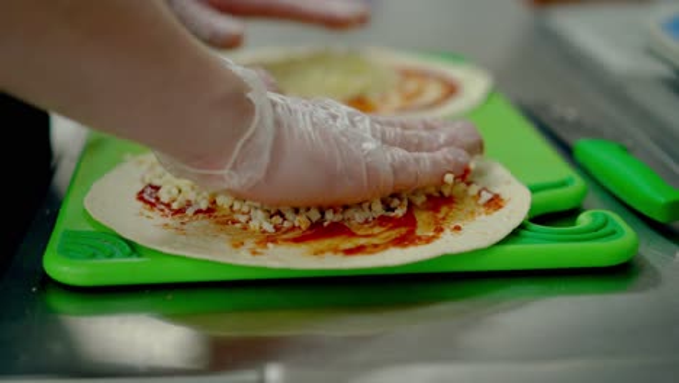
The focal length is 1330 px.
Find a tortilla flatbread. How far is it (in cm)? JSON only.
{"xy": [315, 241], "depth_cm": 74.6}
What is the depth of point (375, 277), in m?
0.737
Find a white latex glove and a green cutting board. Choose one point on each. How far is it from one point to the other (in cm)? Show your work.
White latex glove: pixel (328, 151), depth ≈ 73.5 cm
Green cutting board: pixel (518, 251), depth ≈ 74.0 cm
Offset across the image ≈ 12.0 cm
Depth offset = 74.0 - 73.5 = 0.5 cm
Distance = sqrt(offset across the image^2 + depth offset^2) = sqrt(12.0^2 + 0.5^2) = 12.0 cm
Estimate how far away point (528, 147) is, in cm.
89.4
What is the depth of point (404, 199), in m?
0.783
